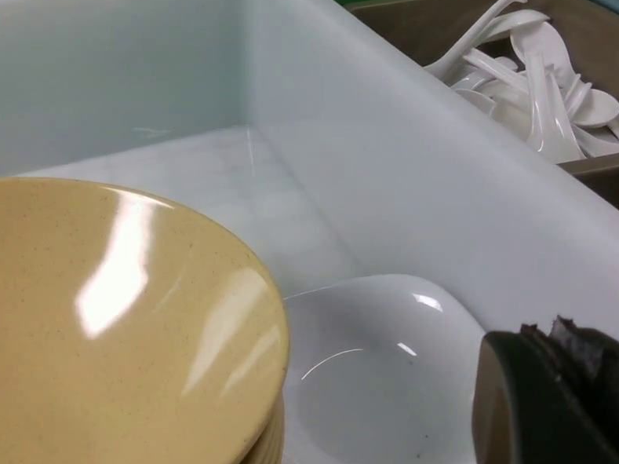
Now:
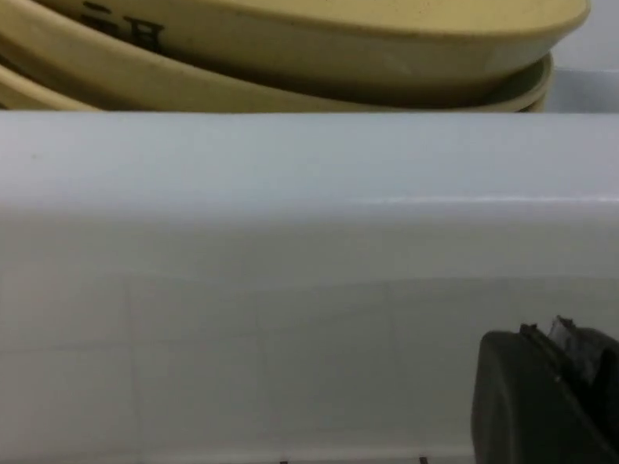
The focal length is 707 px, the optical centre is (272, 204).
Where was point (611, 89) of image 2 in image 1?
[348, 293]
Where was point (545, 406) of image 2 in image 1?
on the gripper
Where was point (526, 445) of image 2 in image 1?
on the gripper
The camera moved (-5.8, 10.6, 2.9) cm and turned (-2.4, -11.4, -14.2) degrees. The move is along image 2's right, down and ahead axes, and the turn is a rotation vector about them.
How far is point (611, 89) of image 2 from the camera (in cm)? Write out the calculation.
Same point in image 1: (348, 293)
Lens distortion: small
Corrected for the turn = (348, 293) rotated by (2.4, 11.4, 14.2) degrees = (471, 300)
Shift in y = 300 - 89 = 211 px
Pixels from centre = 300 - 204 = 96 px
Depth = (focal length * move down - pixels from centre * move ahead) / shift = (707 * 10.6 - 96 * 2.9) / 211 = (7494.2 - 278.4) / 211 = 7215.8 / 211 = 34.2 cm
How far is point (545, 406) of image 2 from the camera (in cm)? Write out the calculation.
Same point in image 1: it moves with the camera, so can't triangulate
Estimated depth ~ 9.3 cm
